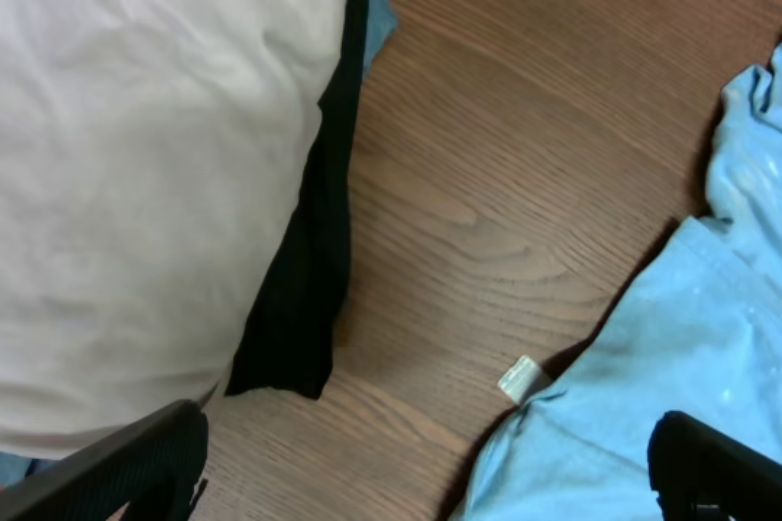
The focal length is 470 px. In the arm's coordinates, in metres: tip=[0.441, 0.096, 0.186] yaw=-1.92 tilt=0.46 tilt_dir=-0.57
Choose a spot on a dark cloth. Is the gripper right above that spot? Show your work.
Dark cloth: pixel (283, 361)
Where the gripper would land: (396, 315)
Error right in the picture ≈ -0.056 m
Error up in the picture ≈ -0.015 m
Picture right, in the arm's axes = (cos(yaw), sin(yaw)) = (cos(-1.92), sin(-1.92)) = (-0.342, -0.940)
Picture up, in the arm's axes = (-sin(yaw), cos(yaw)) = (0.940, -0.342)
Move = error right × picture right + error up × picture up = -0.056 × (-0.342, -0.940) + (-0.015) × (0.940, -0.342) = (0.005, 0.058) m
New position = tip + move = (0.441, 0.096) + (0.005, 0.058) = (0.446, 0.154) m
Distance to move = √(0.005² + 0.058²) = 0.058 m
Lined up (within 0.02 m)? 0.058 ≥ 0.02, so no
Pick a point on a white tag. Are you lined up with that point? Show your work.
White tag: pixel (524, 378)
Where the gripper would land: (396, 315)
Error right in the picture ≈ 0.080 m
Error up in the picture ≈ -0.040 m
Picture right, in the arm's axes = (cos(yaw), sin(yaw)) = (cos(-1.92), sin(-1.92)) = (-0.342, -0.940)
Picture up, in the arm's axes = (-sin(yaw), cos(yaw)) = (0.940, -0.342)
Move = error right × picture right + error up × picture up = 0.080 × (-0.342, -0.940) + (-0.040) × (0.940, -0.342) = (-0.065, -0.062) m
New position = tip + move = (0.441, 0.096) + (-0.065, -0.062) = (0.376, 0.034) m
Distance to move = √((-0.065)² + (-0.062)²) = 0.090 m
Lined up (within 0.02 m)? 0.090 ≥ 0.02, so no
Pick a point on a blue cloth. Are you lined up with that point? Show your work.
Blue cloth: pixel (743, 319)
Where the gripper would land: (396, 315)
Error right in the picture ≈ 0.226 m
Error up in the picture ≈ -0.003 m
Picture right, in the arm's axes = (cos(yaw), sin(yaw)) = (cos(-1.92), sin(-1.92)) = (-0.342, -0.940)
Picture up, in the arm's axes = (-sin(yaw), cos(yaw)) = (0.940, -0.342)
Move = error right × picture right + error up × picture up = 0.226 × (-0.342, -0.940) + (-0.003) × (0.940, -0.342) = (-0.080, -0.211) m
New position = tip + move = (0.441, 0.096) + (-0.080, -0.211) = (0.361, -0.115) m
Distance to move = √((-0.080)² + (-0.211)²) = 0.226 m
Lined up (within 0.02 m)? 0.226 ≥ 0.02, so no
